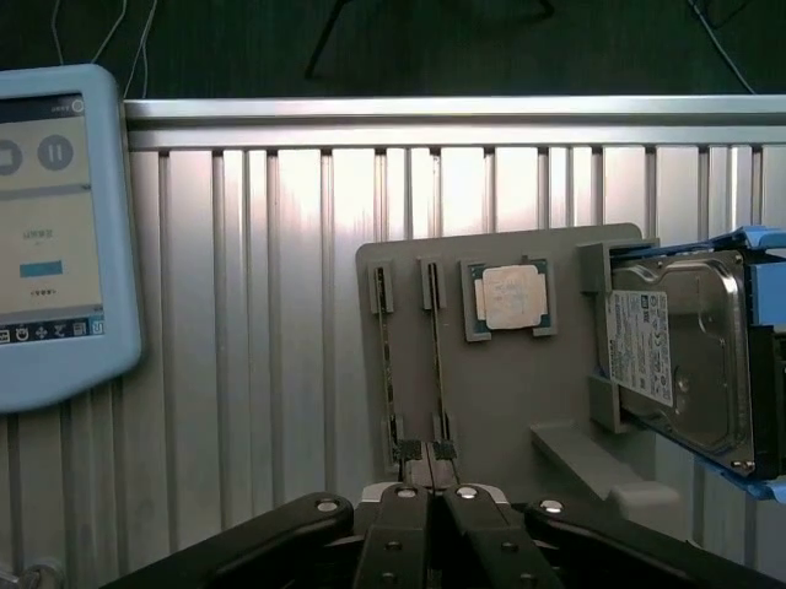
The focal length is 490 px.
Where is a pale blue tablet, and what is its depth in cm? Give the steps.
Position in the image: (50, 232)
Edge pixels: (71, 65), (71, 396)
Span in pixels = 396 − 65 = 331 px
Physical span ≈ 22.3 cm
Depth = focal length × physical span ÷ span in pixels = 490 × 22.3 ÷ 331 = 33.0 cm
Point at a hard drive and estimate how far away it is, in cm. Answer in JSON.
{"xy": [676, 356], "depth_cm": 24.8}
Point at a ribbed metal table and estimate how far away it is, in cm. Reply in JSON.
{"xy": [269, 307], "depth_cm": 35.6}
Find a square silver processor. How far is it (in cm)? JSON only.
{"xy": [509, 300], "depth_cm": 33.5}
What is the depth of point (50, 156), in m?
0.32
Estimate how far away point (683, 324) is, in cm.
24.0
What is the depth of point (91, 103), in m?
0.32
